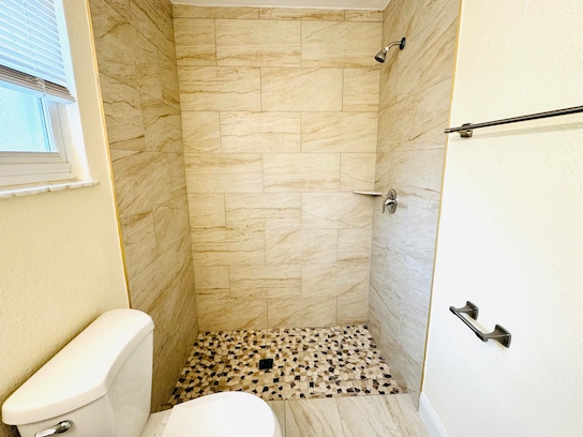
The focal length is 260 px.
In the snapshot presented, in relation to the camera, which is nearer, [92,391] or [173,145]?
[92,391]

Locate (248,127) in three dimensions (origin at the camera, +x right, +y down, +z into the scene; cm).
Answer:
(-31, -66, 187)

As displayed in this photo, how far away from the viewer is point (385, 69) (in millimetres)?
1756

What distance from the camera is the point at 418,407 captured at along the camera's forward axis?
1.45 meters

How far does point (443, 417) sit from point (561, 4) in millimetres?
1629

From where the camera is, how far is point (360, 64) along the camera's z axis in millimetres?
1830

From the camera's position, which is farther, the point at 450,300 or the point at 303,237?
the point at 303,237

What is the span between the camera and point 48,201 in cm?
78

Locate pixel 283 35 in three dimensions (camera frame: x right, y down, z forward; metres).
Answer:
(-0.05, -1.27, 1.76)

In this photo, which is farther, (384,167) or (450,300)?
(384,167)

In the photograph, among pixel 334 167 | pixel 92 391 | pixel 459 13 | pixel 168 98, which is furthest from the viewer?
pixel 334 167

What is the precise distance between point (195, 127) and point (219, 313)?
4.90 feet

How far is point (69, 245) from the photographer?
2.83ft

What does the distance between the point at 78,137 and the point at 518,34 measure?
150 cm

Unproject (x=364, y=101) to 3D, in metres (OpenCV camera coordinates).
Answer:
(0.54, -0.87, 1.88)

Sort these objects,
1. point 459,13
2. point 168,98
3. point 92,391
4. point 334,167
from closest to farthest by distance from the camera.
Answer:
point 92,391
point 459,13
point 168,98
point 334,167

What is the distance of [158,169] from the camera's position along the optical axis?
1476mm

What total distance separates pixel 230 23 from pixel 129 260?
165 centimetres

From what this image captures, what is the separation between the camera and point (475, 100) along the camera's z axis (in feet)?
3.18

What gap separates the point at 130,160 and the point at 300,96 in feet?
3.96

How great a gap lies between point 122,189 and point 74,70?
45cm

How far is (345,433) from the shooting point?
54.2 inches

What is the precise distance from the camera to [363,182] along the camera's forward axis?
2.00 m
